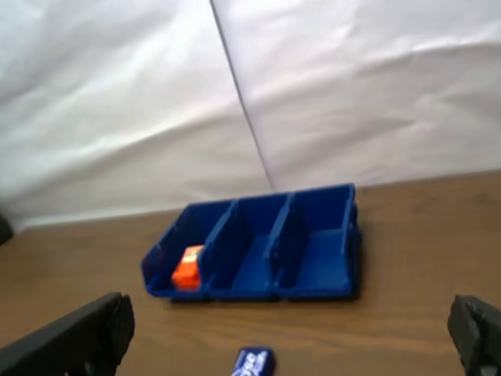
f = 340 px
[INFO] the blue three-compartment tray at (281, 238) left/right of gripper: Left.
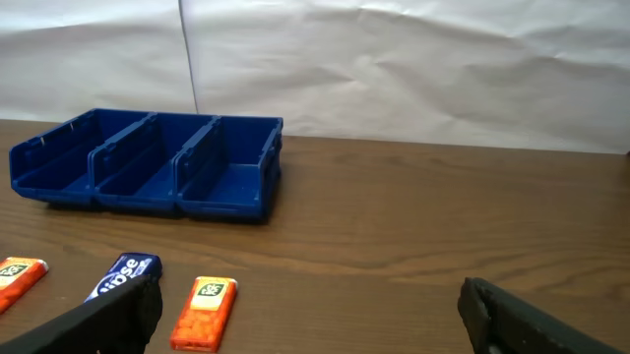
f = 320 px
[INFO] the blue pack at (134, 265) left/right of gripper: Left.
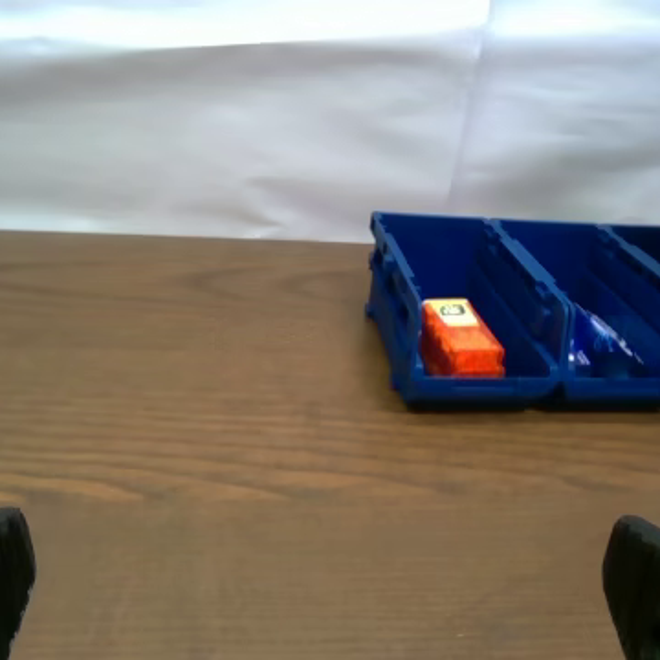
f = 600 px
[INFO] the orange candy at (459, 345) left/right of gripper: Right.
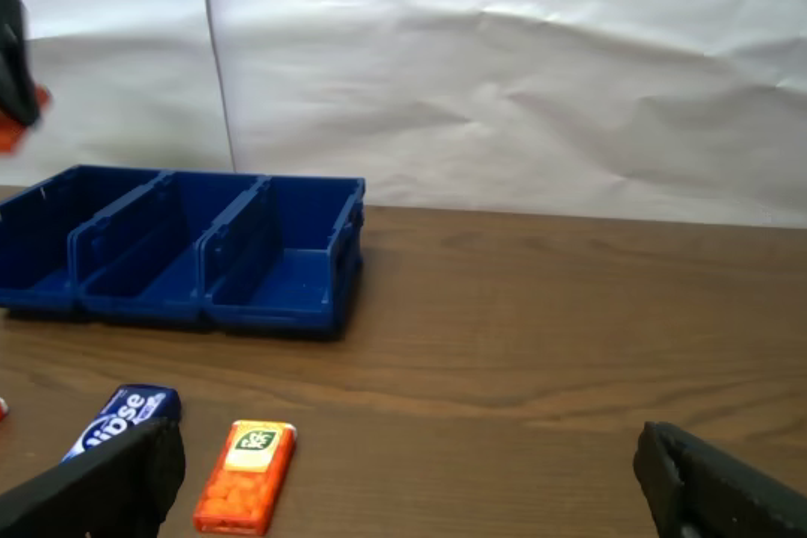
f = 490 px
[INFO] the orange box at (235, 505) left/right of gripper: Left.
